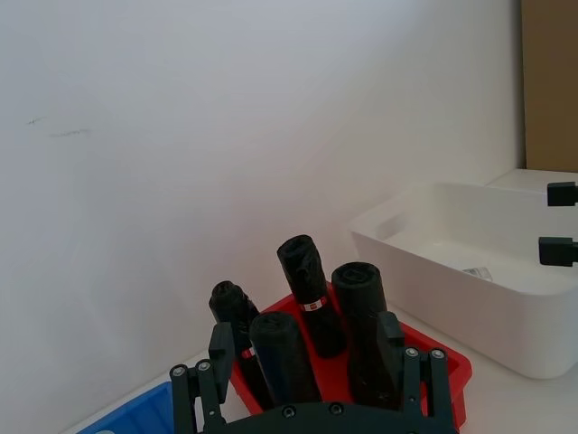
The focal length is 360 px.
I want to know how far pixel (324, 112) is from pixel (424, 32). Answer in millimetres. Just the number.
263

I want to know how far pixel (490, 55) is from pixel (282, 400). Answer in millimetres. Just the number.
794

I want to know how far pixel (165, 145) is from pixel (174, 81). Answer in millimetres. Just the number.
82

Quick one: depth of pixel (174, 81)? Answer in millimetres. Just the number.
456

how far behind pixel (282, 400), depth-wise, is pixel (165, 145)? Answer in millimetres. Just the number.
173

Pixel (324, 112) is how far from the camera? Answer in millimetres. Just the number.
571

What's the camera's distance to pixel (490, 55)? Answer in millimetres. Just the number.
747

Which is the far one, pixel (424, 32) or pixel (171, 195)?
pixel (424, 32)

